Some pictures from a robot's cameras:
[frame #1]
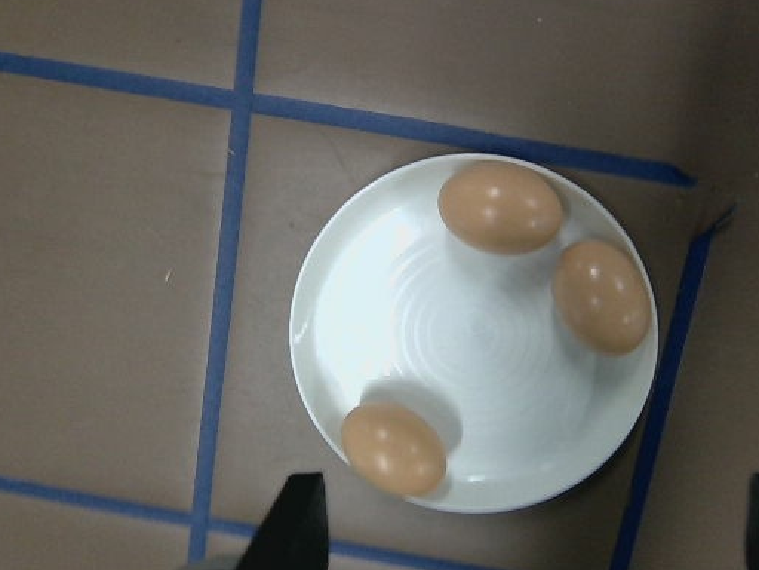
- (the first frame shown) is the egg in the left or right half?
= right
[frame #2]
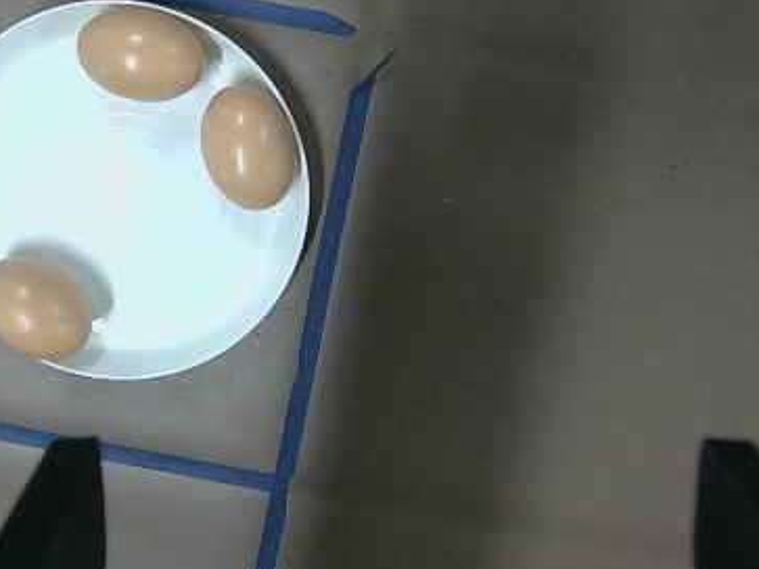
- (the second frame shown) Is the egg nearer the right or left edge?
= left
